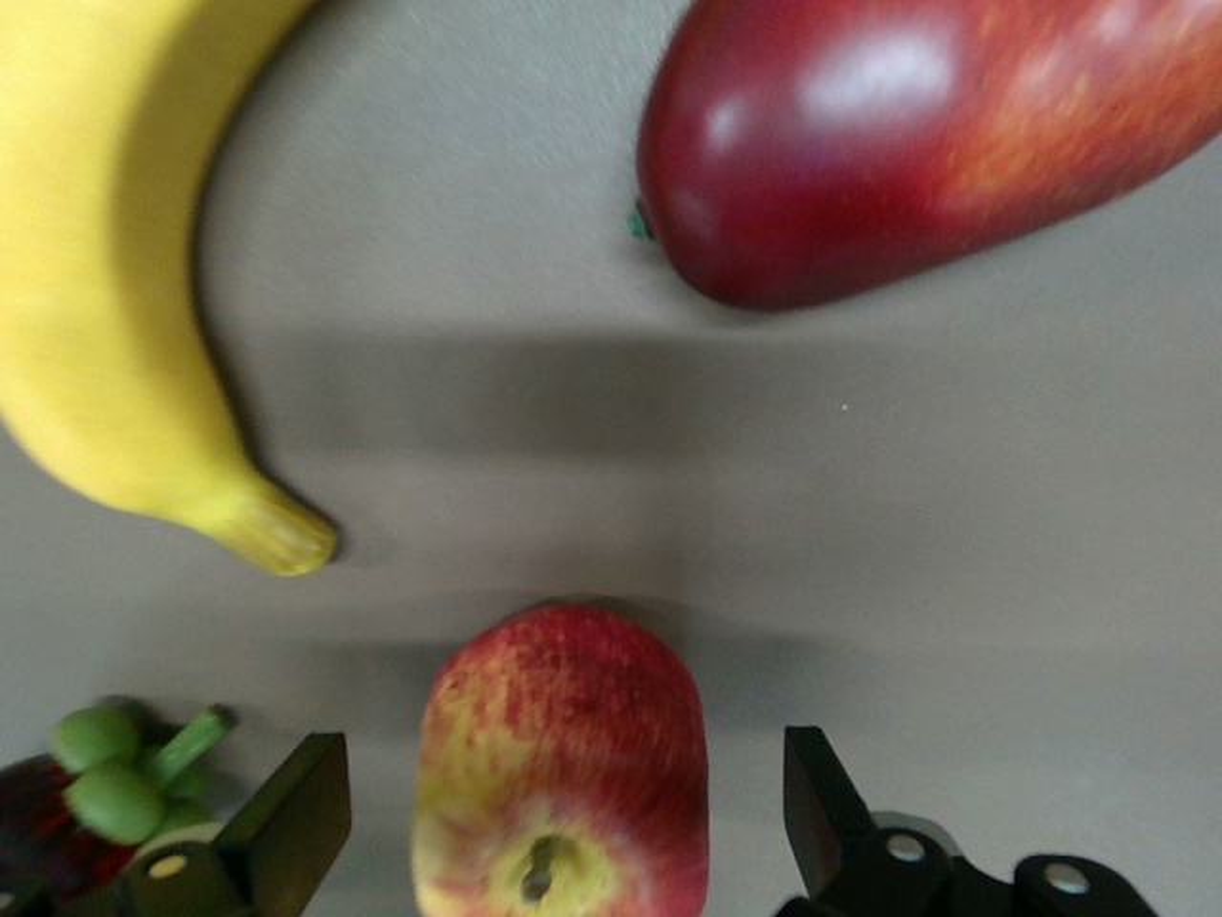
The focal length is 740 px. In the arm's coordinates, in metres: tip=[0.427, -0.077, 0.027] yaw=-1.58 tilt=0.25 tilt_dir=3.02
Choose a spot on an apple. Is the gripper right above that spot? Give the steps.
Apple: pixel (560, 784)
Spot straight below the gripper: (570, 746)
Error right in the picture: about 0.001 m
Error up in the picture: about 0.010 m, ignoring height (the point only appears below the landing spot because of the viewpoint)
Picture right, in the arm's axes = (cos(yaw), sin(yaw)) = (cos(-1.58), sin(-1.58)) = (-0.009, -1.000)
Picture up, in the arm's axes = (-sin(yaw), cos(yaw)) = (1.000, -0.009)
Move = error right * picture right + error up * picture up = 0.001 * (-0.009, -1.000) + 0.010 * (1.000, -0.009) = (0.010, -0.001) m
Goal = tip + move = (0.427, -0.077) + (0.010, -0.001) = (0.437, -0.078) m
Length of the move = sqrt(0.010^2 + (-0.001)^2) = 0.010 m
Lined up (within 0.02 m)? 0.010 < 0.02, so yes
